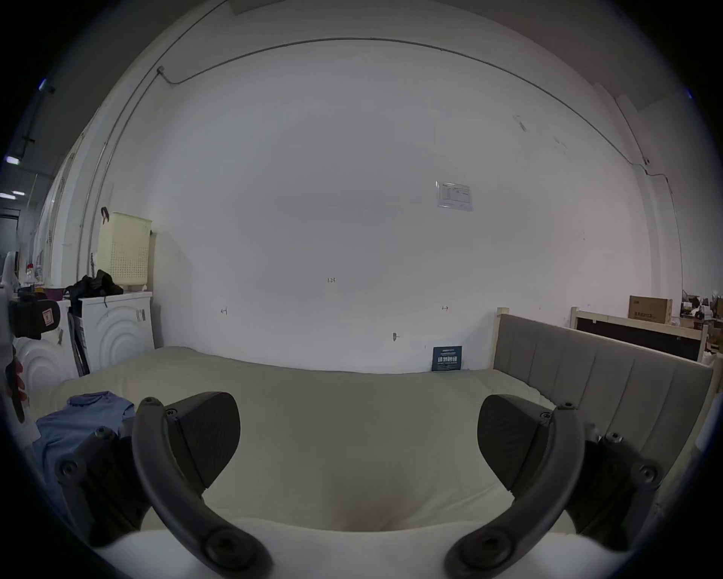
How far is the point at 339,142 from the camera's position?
1.062m

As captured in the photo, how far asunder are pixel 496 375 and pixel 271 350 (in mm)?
1206

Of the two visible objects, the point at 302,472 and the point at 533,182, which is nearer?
the point at 302,472

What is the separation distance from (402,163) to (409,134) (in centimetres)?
23.3

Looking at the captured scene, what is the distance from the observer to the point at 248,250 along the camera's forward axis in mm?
1079

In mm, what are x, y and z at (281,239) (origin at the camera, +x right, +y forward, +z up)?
(-430, 1080, 273)

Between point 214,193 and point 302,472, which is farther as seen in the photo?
point 214,193

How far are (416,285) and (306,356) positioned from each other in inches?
27.44

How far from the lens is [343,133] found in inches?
41.70

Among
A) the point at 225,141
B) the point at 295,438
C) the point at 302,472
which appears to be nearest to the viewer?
the point at 302,472

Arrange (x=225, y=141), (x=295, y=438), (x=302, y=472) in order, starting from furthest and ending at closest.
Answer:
(x=225, y=141) > (x=295, y=438) > (x=302, y=472)

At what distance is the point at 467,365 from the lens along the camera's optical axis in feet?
3.655

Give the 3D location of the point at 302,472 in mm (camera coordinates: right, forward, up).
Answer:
(-141, 379, -437)

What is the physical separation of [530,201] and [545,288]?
602 mm

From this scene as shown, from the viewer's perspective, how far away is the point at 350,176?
42.24 inches

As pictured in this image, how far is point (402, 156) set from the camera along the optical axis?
107.2cm

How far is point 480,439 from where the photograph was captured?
2.65 inches

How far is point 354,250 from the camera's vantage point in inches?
42.84

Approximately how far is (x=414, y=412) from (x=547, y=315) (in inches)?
48.26

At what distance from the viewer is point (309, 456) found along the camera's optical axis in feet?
1.436

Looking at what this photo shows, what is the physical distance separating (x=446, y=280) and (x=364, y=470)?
0.966m

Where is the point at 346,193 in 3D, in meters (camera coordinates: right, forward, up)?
(-0.082, 1.077, 0.516)

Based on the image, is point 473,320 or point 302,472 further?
point 473,320
